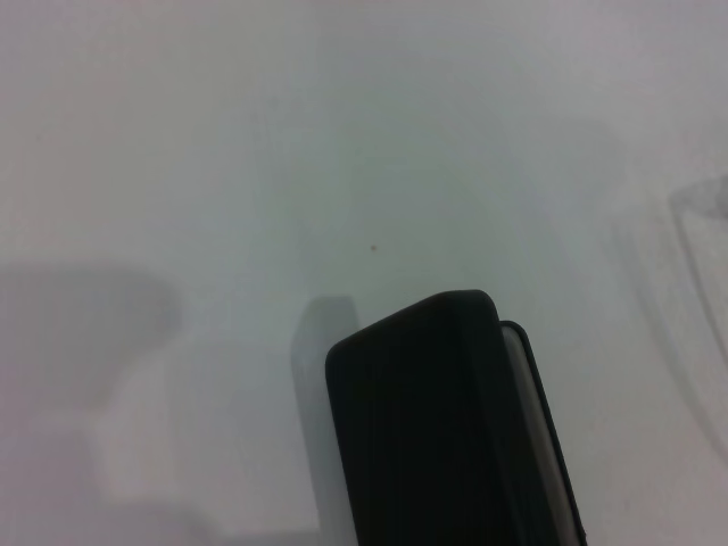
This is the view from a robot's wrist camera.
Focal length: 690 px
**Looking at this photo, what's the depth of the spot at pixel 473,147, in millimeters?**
Close to 298 mm.

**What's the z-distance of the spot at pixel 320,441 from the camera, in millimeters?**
Approximately 246 mm.

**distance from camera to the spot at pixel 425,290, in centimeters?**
The spot at pixel 425,290 sits about 27.3 cm away.

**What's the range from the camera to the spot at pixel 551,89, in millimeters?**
I'd say 316 mm.

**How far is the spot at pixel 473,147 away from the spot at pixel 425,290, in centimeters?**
Best guess: 7.0 cm.

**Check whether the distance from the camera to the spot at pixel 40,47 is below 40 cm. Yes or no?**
yes

